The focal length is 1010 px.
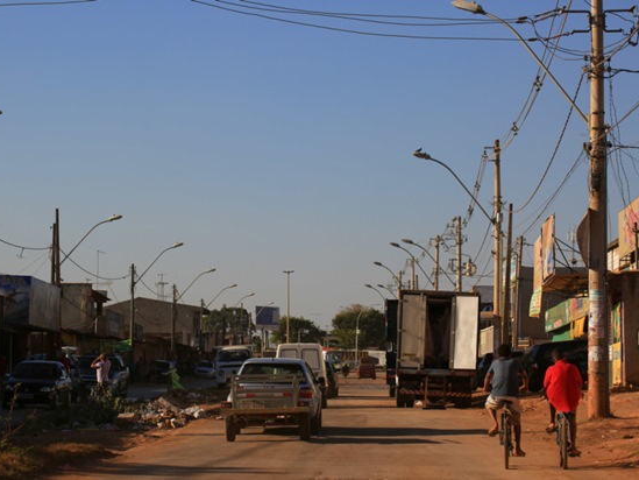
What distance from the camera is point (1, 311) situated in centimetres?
4735

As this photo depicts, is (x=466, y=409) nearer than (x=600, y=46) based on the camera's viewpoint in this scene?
No

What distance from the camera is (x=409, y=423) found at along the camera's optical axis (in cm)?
2466

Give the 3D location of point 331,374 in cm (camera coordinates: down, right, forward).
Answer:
(544, 47, 4106)

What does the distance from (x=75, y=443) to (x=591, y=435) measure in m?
9.65

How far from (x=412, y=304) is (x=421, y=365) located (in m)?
1.93

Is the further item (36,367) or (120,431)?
(36,367)

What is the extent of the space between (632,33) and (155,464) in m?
12.9

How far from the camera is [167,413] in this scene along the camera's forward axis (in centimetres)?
2631

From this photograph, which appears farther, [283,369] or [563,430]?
[283,369]

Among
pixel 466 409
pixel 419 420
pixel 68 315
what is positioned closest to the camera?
pixel 419 420

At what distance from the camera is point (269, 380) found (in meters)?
20.1

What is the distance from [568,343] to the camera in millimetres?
34577

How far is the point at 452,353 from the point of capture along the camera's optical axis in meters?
31.1

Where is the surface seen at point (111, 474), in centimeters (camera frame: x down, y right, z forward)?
(330, -293, 1426)

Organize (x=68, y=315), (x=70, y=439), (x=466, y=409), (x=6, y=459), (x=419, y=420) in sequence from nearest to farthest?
(x=6, y=459) → (x=70, y=439) → (x=419, y=420) → (x=466, y=409) → (x=68, y=315)

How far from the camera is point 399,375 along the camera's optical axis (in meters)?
31.5

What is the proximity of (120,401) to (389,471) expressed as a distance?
46.9ft

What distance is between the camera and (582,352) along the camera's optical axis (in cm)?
3442

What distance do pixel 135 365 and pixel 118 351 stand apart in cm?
190

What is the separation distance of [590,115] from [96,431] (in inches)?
496

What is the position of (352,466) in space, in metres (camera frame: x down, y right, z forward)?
(3.34, 0.48, 14.99)

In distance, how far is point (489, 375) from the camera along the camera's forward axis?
15.9 meters
